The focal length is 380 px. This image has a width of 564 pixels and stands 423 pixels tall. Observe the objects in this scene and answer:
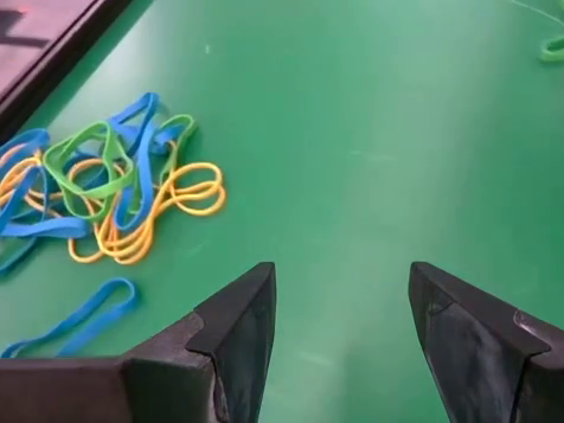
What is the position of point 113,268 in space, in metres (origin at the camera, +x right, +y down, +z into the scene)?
(-0.096, 0.032, 0.224)

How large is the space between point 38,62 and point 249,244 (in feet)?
0.854

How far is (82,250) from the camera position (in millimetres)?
235

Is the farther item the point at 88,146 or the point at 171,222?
the point at 88,146

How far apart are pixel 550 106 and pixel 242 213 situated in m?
0.184

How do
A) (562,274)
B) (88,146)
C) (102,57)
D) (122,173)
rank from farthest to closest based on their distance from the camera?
(102,57), (88,146), (122,173), (562,274)

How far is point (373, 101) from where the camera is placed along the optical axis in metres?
0.239

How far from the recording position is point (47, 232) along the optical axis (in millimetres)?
235

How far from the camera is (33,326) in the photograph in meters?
0.217

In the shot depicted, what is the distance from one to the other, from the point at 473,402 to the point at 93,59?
374 mm

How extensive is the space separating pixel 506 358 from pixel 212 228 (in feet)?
0.586

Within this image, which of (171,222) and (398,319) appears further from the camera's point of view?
(171,222)

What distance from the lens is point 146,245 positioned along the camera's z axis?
223 millimetres

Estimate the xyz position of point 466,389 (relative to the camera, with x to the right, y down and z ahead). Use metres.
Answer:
(0.037, 0.035, 0.073)

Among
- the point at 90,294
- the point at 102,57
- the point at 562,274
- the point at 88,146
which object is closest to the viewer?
the point at 562,274

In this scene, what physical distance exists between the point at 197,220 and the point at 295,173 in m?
0.063

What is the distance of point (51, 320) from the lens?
0.711 ft

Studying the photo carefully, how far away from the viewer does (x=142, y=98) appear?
0.283 meters

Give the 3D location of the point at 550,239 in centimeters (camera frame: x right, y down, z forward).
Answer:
(12.5, 1.3, 17.0)

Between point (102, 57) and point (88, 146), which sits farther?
point (102, 57)

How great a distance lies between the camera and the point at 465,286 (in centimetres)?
8.4

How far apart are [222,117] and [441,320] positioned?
216 mm

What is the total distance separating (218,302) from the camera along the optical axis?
79 mm
